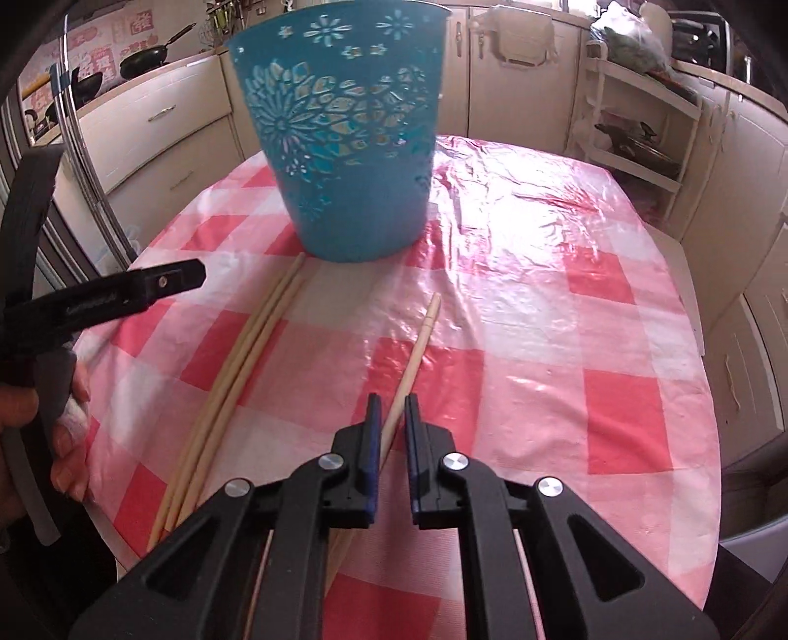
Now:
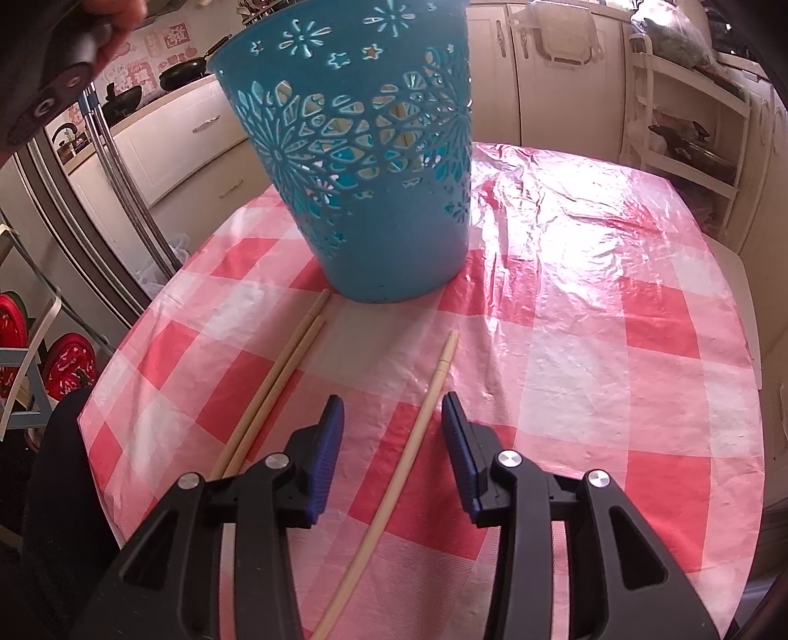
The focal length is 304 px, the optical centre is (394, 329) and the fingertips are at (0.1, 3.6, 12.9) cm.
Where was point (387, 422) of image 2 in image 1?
[371, 354]
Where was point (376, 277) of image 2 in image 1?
[352, 237]
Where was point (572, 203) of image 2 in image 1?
[517, 185]
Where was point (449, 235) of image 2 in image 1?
[416, 202]
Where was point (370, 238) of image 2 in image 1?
[352, 200]
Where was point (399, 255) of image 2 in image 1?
[374, 217]
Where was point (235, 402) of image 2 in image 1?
[219, 355]
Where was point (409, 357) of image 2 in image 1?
[384, 302]
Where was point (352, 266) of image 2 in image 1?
[331, 228]
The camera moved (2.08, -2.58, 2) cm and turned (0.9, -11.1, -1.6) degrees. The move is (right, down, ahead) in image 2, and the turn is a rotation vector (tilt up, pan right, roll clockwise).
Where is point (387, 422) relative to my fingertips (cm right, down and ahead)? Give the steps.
Match in image 1: (371, 354)
Lens distortion: small
Corrected for the turn = (371, 354) rotated by (-0.9, 11.1, 1.6) degrees = (429, 359)
Shift in y = 359 - 422 = -63 px
Pixels from centre = 359 - 329 = 30 px
Depth = (focal length * move down - pixels from centre * move ahead) / shift = (304 * (-2.58) - 30 * 2) / (-63) = (-784.32 - 60) / (-63) = -844.32 / (-63) = 13.4 cm
Right of the camera: about -0.3 cm
Down from the camera: about 4.3 cm
Offset = (right, down, depth) - fingertips = (-0.3, 4.3, 13.4) - (0.1, 3.6, 12.9) = (-0.4, 0.7, 0.5) cm
Between the fingers? yes
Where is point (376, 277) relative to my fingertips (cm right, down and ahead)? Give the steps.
Match in image 1: (352, 237)
Lens distortion: small
Corrected for the turn = (352, 237) rotated by (-0.9, 11.1, 1.6) degrees = (414, 243)
Shift in x = 414 - 376 = 38 px
Pixels from centre = 414 - 394 = 20 px
Depth = (focal length * move right - pixels from centre * move ahead) / shift = (304 * 2.08 - 20 * 2) / 38 = (632.32 - 40) / 38 = 592.32 / 38 = 15.6 cm
Right of the camera = (x - centre x) * depth / focal length = (376 - 394) * 15.6 / 304 = -0.9 cm
Down from the camera = (y - centre y) * depth / focal length = (277 - 329) * 15.6 / 304 = -2.7 cm
Offset = (right, down, depth) - fingertips = (-0.9, -2.7, 15.6) - (0.1, 3.6, 12.9) = (-1.0, -6.3, 2.7) cm
Between the fingers? no
